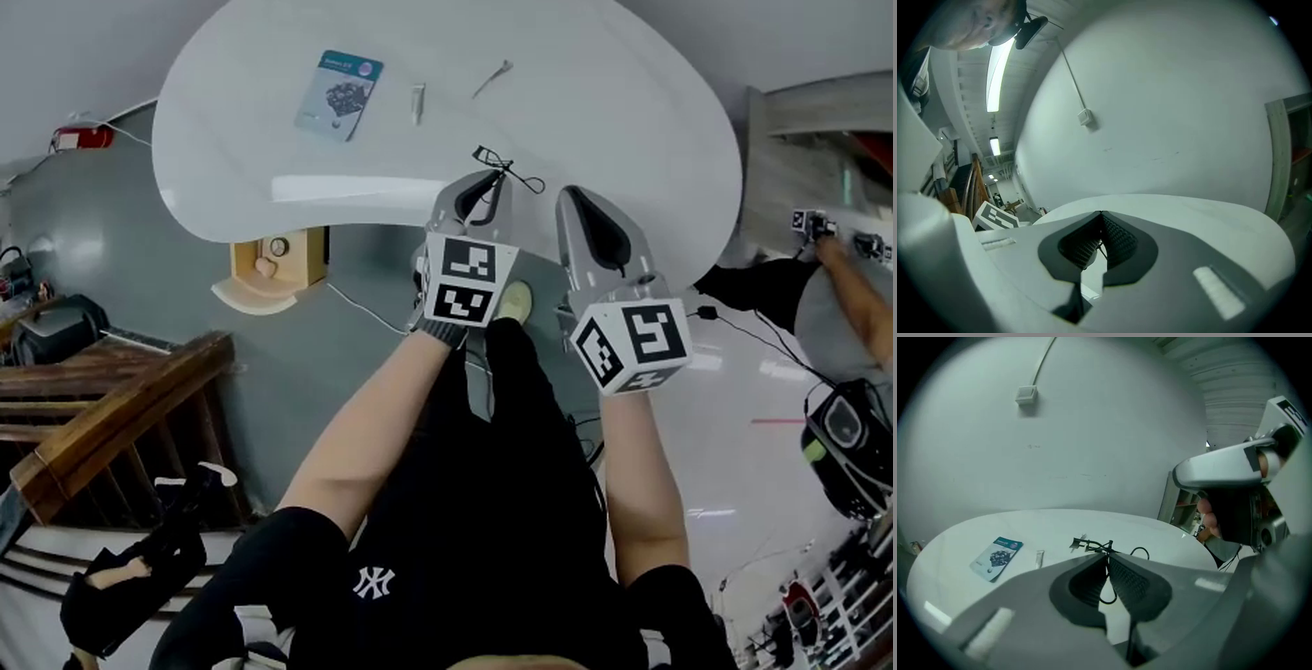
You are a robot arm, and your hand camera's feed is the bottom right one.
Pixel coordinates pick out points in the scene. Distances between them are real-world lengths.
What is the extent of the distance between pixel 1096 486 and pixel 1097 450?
0.196 m

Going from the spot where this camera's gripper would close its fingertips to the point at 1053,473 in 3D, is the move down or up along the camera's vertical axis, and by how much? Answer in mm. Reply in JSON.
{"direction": "up", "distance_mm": 207}

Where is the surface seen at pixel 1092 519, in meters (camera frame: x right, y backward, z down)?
(-0.051, -0.372, 0.061)

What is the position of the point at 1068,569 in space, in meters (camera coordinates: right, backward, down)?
(-0.028, -0.065, 0.051)

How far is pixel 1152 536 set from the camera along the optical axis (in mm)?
305

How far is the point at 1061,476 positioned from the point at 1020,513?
0.261 m

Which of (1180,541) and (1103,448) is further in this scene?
(1103,448)

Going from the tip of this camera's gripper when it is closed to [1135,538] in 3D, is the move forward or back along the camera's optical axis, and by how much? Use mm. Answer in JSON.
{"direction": "forward", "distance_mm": 183}

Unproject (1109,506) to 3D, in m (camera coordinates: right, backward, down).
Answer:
(0.023, -0.625, 0.014)

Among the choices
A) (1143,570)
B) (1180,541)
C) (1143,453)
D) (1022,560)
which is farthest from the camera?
(1143,453)

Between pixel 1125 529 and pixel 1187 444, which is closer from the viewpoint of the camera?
pixel 1125 529

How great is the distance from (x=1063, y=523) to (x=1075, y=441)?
1.272 ft

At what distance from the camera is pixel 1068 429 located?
1.284ft

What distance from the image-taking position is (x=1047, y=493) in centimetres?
46.1

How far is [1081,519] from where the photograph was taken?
369 millimetres

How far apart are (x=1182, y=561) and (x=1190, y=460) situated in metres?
0.280

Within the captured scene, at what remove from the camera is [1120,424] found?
1.529 feet

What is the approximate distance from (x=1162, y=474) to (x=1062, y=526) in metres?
0.790

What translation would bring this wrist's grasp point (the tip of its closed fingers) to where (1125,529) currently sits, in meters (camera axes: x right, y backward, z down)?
(0.060, -0.217, 0.034)

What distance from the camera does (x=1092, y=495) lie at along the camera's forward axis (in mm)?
559

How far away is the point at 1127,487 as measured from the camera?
24.65 inches

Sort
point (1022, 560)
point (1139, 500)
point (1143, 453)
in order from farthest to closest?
point (1139, 500) → point (1143, 453) → point (1022, 560)

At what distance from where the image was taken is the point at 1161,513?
2.707ft

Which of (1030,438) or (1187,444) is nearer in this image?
(1030,438)

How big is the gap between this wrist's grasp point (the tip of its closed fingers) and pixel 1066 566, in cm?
5.6

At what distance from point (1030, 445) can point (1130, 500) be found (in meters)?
0.661

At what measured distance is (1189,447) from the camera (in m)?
0.747
